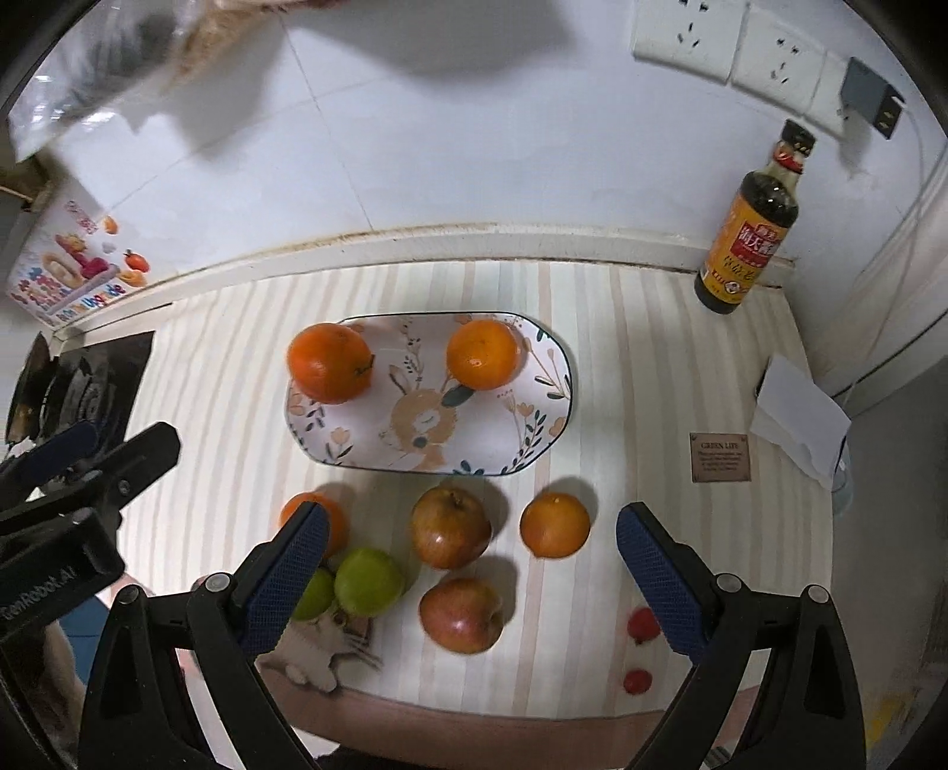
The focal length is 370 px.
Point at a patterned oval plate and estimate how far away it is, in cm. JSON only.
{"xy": [426, 433], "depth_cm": 32.8}
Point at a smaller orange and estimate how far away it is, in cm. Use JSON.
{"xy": [482, 354], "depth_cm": 29.8}
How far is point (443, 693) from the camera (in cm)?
24.7
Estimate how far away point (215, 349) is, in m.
0.41
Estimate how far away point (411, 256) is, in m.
0.41
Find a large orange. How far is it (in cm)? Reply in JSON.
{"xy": [330, 371], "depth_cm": 29.1}
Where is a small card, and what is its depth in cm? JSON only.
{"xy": [719, 457], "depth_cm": 29.3}
